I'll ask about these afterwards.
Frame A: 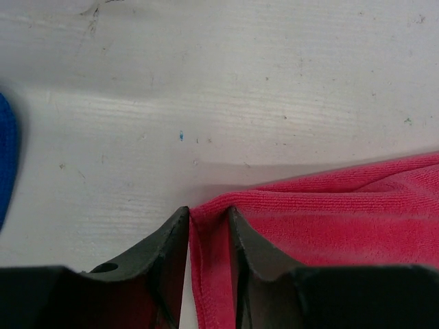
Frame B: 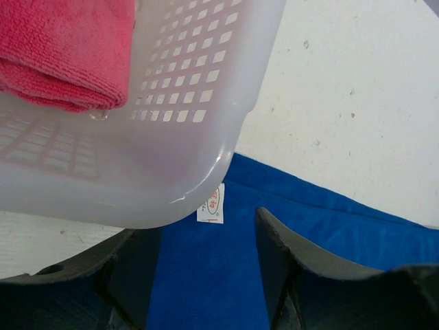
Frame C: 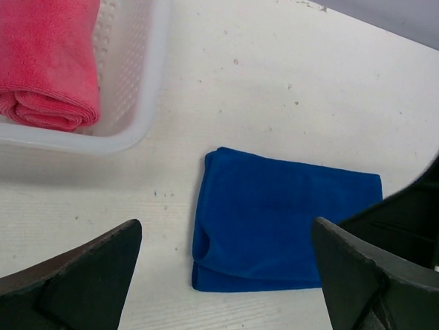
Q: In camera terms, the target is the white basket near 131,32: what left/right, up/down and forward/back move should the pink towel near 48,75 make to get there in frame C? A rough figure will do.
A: 32 millimetres to the right, 72 millimetres up, 80 millimetres forward
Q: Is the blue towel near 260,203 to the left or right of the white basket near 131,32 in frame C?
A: right
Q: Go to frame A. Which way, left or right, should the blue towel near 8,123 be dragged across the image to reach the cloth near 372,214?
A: right
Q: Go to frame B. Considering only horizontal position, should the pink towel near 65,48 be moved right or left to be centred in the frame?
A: right
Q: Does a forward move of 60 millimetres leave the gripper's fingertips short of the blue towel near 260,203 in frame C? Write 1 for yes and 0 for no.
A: 1
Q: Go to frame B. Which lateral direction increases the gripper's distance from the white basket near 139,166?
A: right
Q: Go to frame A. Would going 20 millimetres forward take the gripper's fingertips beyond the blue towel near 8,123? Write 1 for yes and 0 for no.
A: 0
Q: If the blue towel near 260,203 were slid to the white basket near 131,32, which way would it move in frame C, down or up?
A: up
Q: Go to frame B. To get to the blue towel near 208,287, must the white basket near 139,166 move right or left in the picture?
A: right
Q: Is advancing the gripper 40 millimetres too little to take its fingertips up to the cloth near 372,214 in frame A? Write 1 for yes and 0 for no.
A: 0
